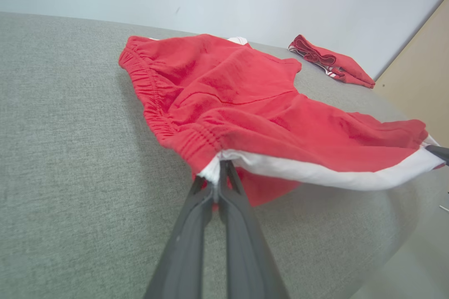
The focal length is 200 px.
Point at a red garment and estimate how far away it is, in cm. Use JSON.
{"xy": [339, 64], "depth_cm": 44.4}
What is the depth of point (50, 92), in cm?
17.2
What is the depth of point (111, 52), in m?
0.241
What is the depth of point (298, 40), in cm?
51.2
